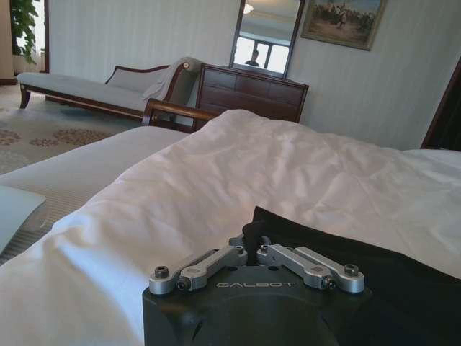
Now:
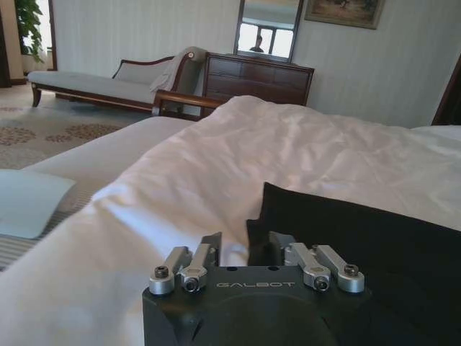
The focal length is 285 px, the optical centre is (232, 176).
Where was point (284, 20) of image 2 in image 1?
[281, 36]
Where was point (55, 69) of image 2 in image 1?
[47, 71]
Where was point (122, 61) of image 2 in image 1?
[116, 67]
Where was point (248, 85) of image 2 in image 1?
[242, 98]
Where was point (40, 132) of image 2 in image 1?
[25, 135]
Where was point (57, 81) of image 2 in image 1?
[47, 83]
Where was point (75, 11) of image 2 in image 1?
[72, 15]
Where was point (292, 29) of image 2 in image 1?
[288, 45]
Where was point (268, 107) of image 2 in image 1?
[261, 123]
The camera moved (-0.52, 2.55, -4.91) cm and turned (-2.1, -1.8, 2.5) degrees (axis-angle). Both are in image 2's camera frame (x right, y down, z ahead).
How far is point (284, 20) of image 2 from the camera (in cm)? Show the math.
In image 1: (281, 36)
Lens distortion: small
Without the rotation = (281, 36) rotated by (2.1, 1.8, -2.5) degrees = (285, 20)
Disparity in x = 285 - 284 = 1 px, too small to triangulate
Depth by eye: about 323.5 cm
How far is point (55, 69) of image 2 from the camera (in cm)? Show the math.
In image 1: (47, 71)
Lens distortion: small
Without the rotation = (47, 71) rotated by (2.1, 1.8, -2.5) degrees = (53, 69)
Disparity in x = 53 - 55 = -2 px, too small to triangulate
Depth by eye: about 381.2 cm
